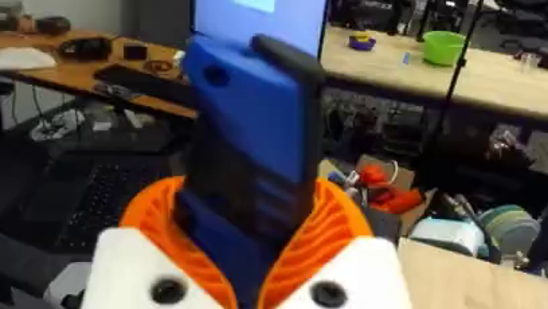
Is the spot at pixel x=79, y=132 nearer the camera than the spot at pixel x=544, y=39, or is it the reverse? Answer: the spot at pixel x=79, y=132
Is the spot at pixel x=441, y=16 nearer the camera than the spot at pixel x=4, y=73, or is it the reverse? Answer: the spot at pixel x=4, y=73
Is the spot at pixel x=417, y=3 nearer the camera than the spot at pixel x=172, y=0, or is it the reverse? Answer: the spot at pixel x=172, y=0
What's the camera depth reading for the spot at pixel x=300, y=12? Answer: about 4.8 feet
